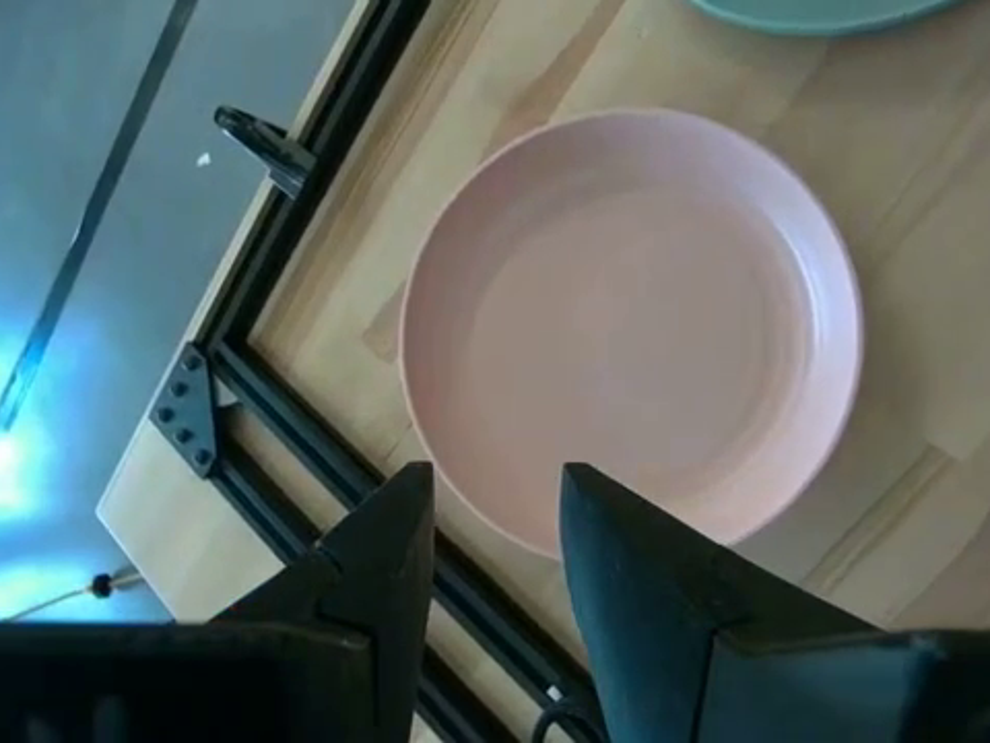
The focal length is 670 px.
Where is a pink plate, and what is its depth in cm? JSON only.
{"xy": [636, 333], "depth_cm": 30.5}
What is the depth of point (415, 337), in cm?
33.4
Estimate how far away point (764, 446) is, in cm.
27.4
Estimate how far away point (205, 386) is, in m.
0.403
